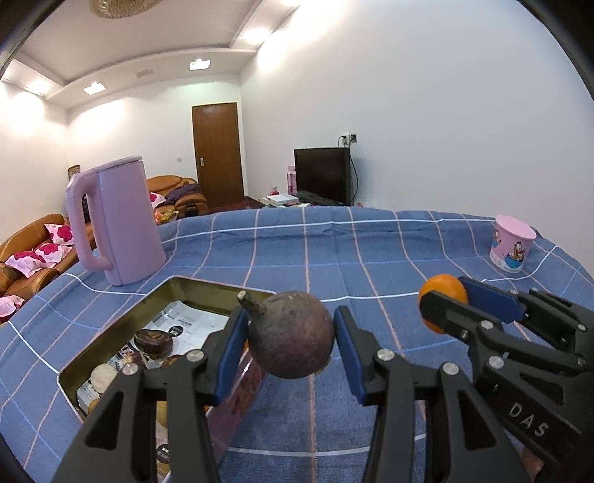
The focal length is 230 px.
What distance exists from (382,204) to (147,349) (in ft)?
5.204

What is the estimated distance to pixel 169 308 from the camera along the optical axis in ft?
0.829

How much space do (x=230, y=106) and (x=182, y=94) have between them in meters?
0.999

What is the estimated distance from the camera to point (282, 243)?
1.311ft

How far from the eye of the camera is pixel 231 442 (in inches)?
4.69

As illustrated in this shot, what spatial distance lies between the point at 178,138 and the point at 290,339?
14.640 ft

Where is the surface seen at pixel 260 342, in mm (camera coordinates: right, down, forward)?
(-15, 42, 102)

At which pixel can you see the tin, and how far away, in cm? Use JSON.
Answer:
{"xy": [178, 284], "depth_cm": 25.9}

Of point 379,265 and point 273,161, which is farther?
point 273,161

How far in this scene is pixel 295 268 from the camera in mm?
353

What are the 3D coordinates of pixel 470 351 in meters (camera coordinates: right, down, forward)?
(0.082, 0.044, 0.072)

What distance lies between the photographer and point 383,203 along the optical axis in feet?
4.808

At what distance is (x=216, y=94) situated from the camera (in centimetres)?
341.1

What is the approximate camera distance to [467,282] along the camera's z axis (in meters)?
0.118

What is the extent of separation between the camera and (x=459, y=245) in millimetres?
363

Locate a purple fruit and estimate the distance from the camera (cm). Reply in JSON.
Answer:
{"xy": [291, 334], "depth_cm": 9.9}

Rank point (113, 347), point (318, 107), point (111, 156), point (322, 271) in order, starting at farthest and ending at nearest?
point (111, 156), point (318, 107), point (322, 271), point (113, 347)

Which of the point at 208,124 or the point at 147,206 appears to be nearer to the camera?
the point at 147,206

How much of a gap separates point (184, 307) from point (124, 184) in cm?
23.0
